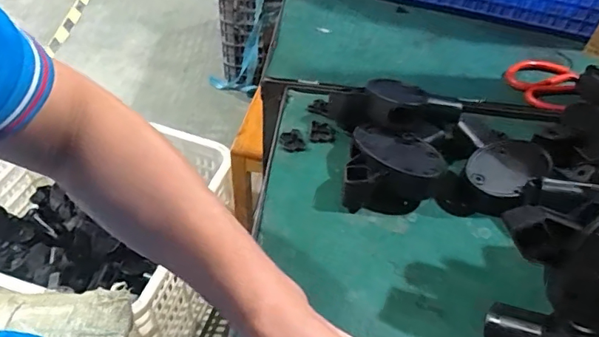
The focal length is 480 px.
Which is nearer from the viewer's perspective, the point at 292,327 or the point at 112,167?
the point at 292,327

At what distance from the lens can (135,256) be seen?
110.6cm

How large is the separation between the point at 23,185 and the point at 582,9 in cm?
122.4

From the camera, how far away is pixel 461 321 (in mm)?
394

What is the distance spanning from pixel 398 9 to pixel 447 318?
1.625 feet

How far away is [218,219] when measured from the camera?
289 millimetres

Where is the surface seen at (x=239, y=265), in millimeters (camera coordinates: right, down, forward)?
(-34, 55, 273)

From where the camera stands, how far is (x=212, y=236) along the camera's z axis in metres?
0.282

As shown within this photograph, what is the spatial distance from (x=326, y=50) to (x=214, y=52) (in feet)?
4.067

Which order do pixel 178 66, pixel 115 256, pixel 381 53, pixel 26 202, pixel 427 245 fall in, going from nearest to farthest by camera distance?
pixel 427 245, pixel 381 53, pixel 115 256, pixel 26 202, pixel 178 66

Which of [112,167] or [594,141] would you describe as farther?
[594,141]

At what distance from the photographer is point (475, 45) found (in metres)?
0.665

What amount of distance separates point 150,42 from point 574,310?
1748mm

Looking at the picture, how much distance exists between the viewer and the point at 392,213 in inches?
18.54

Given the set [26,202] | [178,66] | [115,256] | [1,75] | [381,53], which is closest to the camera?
[1,75]

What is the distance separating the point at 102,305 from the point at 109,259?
1.942 feet

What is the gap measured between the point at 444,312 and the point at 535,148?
0.199 meters

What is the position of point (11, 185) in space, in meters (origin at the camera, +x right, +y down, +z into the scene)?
(-0.695, 0.040, 1.167)

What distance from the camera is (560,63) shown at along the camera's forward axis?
2.037 feet

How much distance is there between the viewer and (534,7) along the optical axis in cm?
65.4

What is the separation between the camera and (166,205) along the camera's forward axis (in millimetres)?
296

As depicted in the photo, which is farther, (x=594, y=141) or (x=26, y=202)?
(x=26, y=202)

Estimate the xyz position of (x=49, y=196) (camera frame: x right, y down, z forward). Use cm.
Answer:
(-60.6, 6.9, 117.0)
